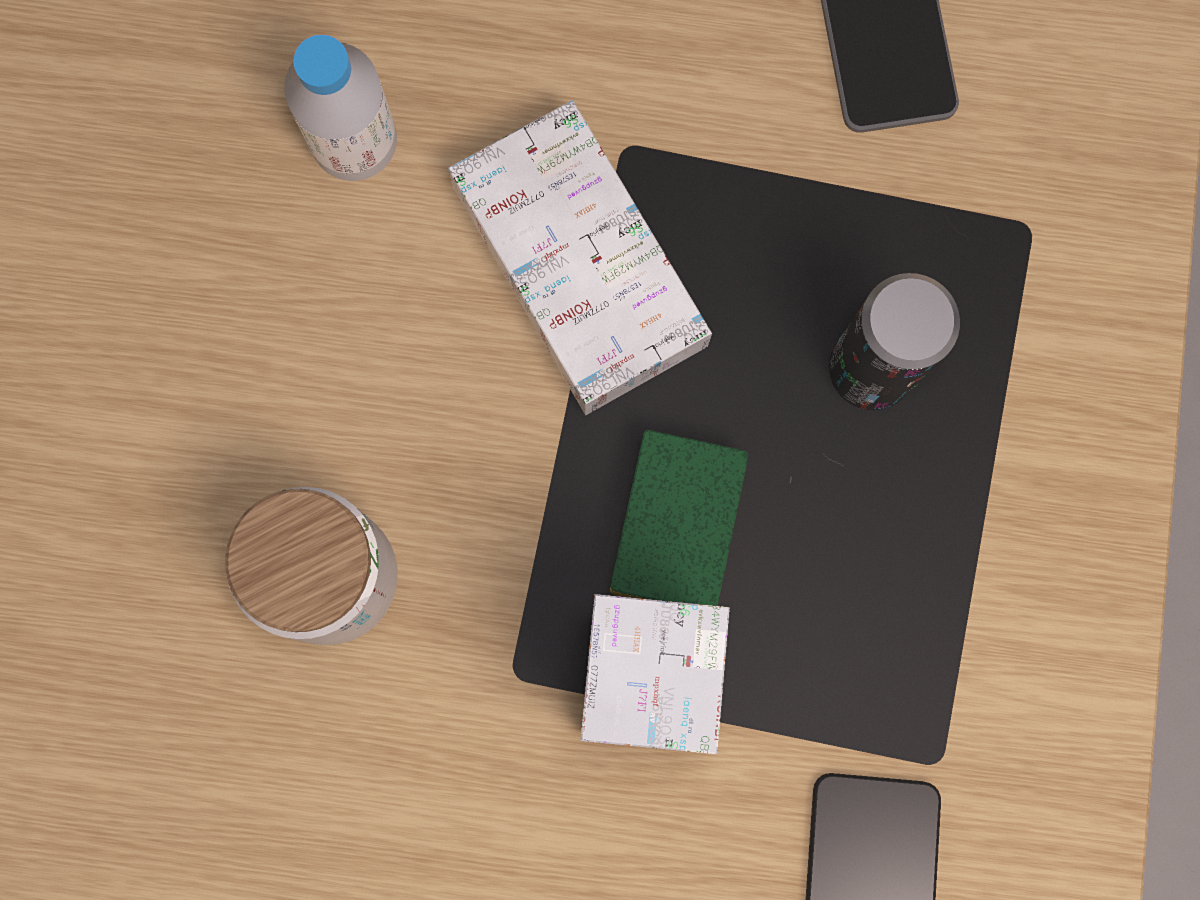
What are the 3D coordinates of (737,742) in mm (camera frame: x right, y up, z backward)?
(82, -174, -997)

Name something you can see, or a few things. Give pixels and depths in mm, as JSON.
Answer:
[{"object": "jar", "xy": [310, 567], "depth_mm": 895}]

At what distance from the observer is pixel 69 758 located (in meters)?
0.994

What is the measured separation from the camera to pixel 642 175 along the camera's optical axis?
104.9cm

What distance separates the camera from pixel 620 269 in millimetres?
1000

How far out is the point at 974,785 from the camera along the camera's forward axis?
994 mm

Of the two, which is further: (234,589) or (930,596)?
(930,596)

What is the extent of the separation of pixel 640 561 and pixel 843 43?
1.163 feet

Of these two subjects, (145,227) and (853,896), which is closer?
(853,896)

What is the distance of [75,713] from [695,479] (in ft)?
1.292

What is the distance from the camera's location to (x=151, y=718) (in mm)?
998

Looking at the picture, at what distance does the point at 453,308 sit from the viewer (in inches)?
40.81

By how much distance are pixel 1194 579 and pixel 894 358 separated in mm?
861

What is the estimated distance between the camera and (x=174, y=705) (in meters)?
0.999

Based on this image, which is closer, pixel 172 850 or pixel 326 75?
pixel 326 75

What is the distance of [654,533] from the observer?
0.982 metres

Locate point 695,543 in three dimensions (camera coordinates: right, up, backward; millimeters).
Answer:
(56, -55, -981)

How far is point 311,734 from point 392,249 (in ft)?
0.985
